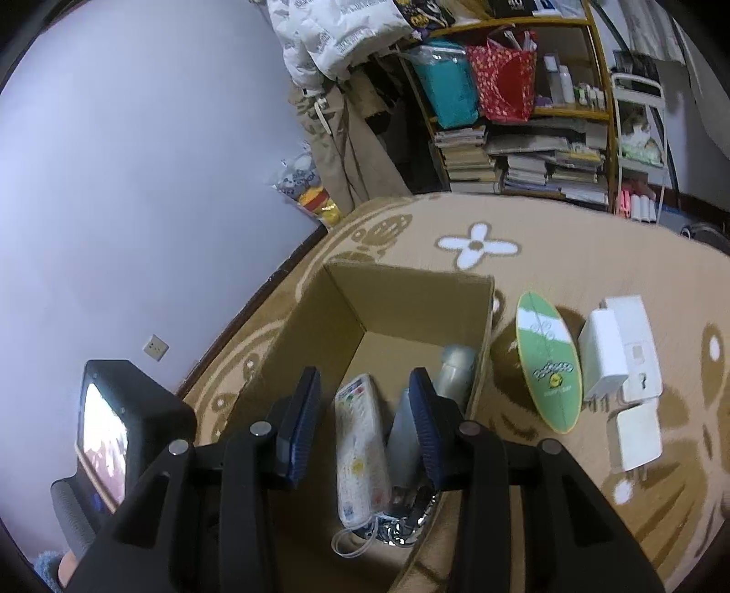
**Question:** What's the distance to the spot at (459, 138) from the camera position, in mm? No need to be exact.
**Answer:** 822 millimetres

**Question:** Is the spot at (206, 373) less than 200 millimetres from the camera? True or false?
**Answer:** false

**Question:** Of the two, the spot at (518, 93) and the spot at (502, 180), which one is farther back?
**Answer:** the spot at (502, 180)

**Question:** Determine whether the spot at (237, 81) is positioned at a distance of less than 2000 millimetres from the camera. True or false?
**Answer:** true

**Question:** Say how far the spot at (245, 74) is from the spot at (502, 180). Use mm. No need to be exact.
**Answer:** 1156 millimetres

**Question:** What distance separates the spot at (579, 301) from the camera, in mm? No need to be exact.
**Answer:** 226 millimetres

**Question:** distance camera the spot at (245, 74)
Use mm. No need to be exact.
**Answer:** 830 millimetres

